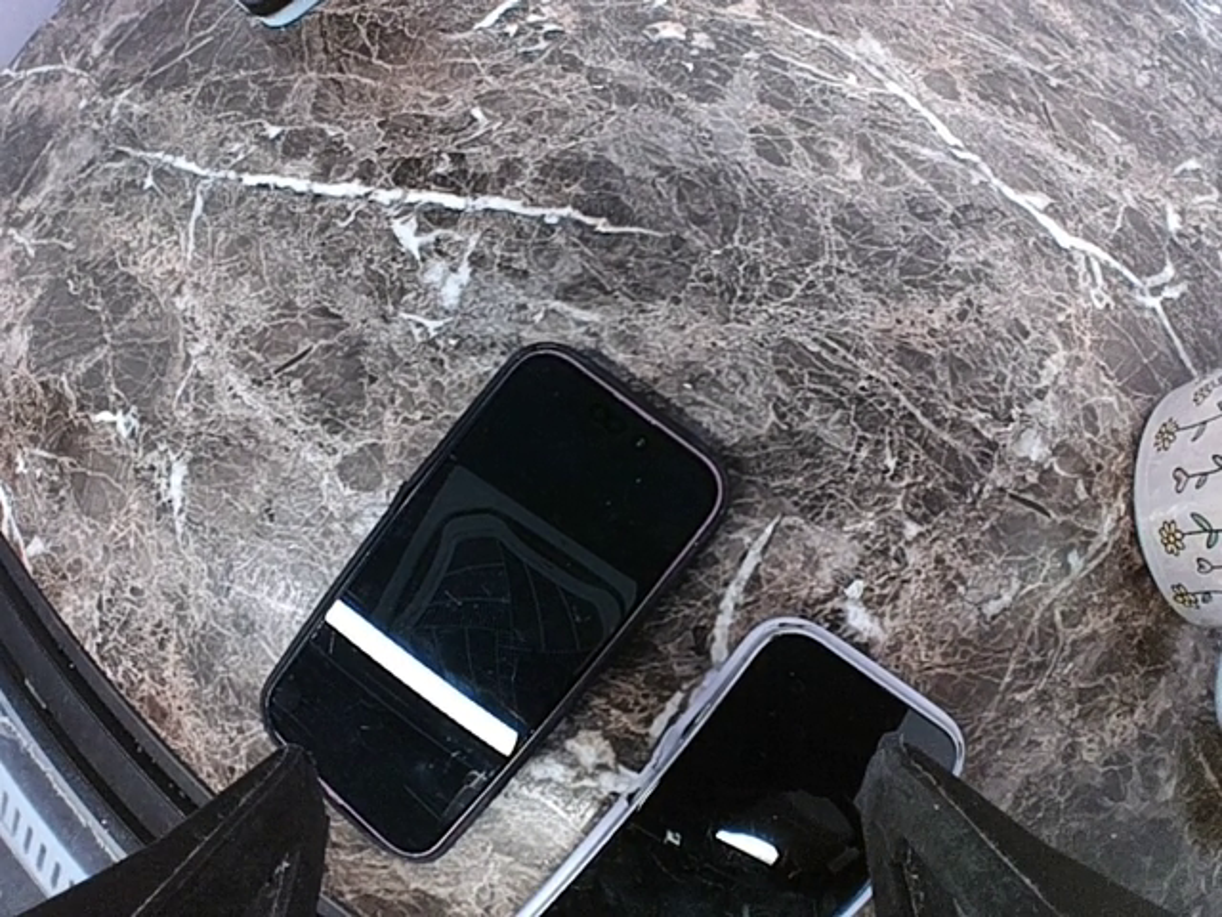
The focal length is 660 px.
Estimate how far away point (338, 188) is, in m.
0.220
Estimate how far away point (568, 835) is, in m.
0.169
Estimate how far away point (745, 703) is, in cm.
15.5
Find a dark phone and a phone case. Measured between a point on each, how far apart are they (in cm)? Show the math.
Dark phone: pixel (548, 520), depth ≈ 17.6 cm
Phone case: pixel (715, 686), depth ≈ 16.2 cm
Difference in the image plane ≈ 6.1 cm
Depth difference = 17.6 - 16.2 = 1.4 cm
Distance = sqrt(difference in the image plane^2 + depth difference^2) = sqrt(6.1^2 + 1.4^2) = 6.3 cm
